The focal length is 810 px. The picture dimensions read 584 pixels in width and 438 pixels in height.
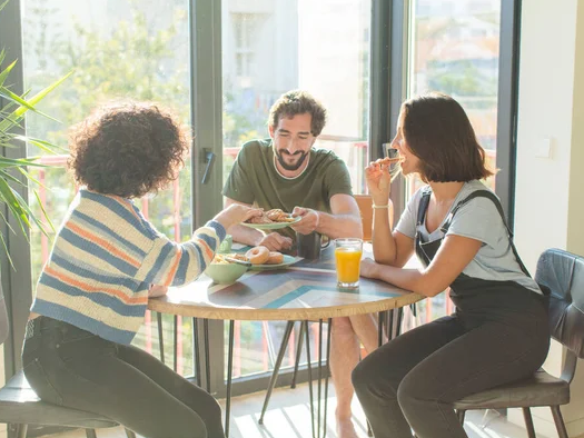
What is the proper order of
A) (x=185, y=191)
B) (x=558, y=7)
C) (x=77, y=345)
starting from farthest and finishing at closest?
(x=185, y=191) → (x=558, y=7) → (x=77, y=345)

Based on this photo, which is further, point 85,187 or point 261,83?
point 261,83

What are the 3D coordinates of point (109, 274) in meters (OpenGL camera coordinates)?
(-0.44, -0.13, -1.94)

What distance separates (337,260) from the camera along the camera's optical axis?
2.17 metres

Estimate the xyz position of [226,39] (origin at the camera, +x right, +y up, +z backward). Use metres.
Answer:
(-0.28, 0.76, -3.42)

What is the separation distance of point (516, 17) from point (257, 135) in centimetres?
120

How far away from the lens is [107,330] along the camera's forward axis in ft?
6.41

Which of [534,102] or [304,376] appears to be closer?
[534,102]

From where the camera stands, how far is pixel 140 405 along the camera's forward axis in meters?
1.91

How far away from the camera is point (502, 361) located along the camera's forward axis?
210 cm

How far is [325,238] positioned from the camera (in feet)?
9.09

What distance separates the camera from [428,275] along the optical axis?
214cm

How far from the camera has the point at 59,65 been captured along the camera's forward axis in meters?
3.08

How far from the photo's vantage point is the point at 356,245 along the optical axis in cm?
218

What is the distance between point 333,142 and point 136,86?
3.36 ft

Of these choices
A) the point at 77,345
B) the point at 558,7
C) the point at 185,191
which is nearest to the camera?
the point at 77,345

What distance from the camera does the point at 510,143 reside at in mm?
3107

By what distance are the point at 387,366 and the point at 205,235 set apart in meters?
0.61

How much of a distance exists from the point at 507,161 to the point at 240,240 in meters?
1.10

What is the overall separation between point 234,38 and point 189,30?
0.21 m

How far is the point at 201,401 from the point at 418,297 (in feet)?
2.09

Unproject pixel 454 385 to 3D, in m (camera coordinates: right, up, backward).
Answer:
(0.41, -0.42, -2.06)

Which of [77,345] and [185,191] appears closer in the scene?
[77,345]
